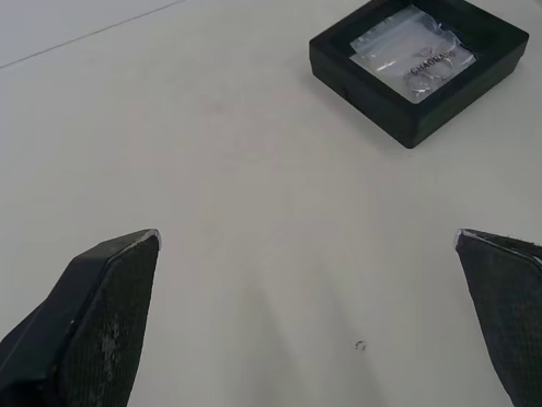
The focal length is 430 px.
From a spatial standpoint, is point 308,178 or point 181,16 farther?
point 181,16

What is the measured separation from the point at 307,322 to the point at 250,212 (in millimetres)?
51

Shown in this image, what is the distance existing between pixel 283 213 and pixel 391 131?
0.06m

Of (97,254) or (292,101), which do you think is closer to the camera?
(97,254)

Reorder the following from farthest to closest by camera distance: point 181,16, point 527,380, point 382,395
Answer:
1. point 181,16
2. point 382,395
3. point 527,380

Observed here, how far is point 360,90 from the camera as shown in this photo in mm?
187

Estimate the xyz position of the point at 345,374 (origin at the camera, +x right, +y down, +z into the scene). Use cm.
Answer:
(2.4, 5.6, 14.2)

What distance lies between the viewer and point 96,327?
65 millimetres

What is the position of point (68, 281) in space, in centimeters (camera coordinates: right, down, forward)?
(-3.2, 1.3, 6.9)

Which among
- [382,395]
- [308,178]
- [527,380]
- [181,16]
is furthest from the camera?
[181,16]

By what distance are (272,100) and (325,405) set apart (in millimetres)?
137

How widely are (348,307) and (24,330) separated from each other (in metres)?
0.11

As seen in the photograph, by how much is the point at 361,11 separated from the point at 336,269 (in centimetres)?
12.7

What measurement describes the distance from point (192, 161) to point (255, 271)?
6.4 centimetres

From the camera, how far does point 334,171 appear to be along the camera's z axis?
0.603 ft

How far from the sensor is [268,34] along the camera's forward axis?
0.773ft

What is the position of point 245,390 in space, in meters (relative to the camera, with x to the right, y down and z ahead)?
(-0.008, 0.062, 0.144)

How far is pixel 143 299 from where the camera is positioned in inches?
3.57

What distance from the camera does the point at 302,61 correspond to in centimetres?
22.0

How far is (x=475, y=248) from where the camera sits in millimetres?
91

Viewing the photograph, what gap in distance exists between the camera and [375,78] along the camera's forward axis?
183 millimetres

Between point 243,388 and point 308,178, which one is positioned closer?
point 243,388

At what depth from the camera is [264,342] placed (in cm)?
15.1
